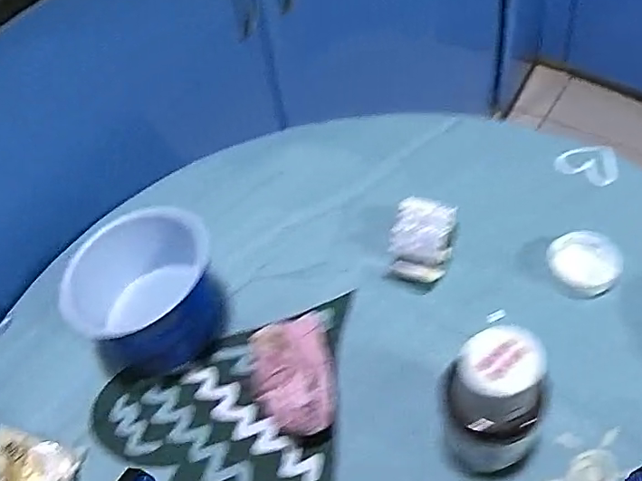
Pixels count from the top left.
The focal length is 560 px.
[request] To push the white lid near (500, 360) toward the blue cup, should I put my hand on the left or right side of the white lid, as seen from the camera?
(1) left
(2) right
[reply] (2) right
[request] Compared with panning right, does panning the camera left carry less or more chance of the blue cup blocking the middle of the view?
(1) more
(2) less
[reply] (1) more
[request] If a function returns true when its first argument is nearer the camera, does `check(the white lid, the blue cup)` return true?
(1) no
(2) yes
[reply] (2) yes
[request] If someone denied that the white lid is nearer the camera than the blue cup, would they be wrong or right?
(1) wrong
(2) right
[reply] (1) wrong
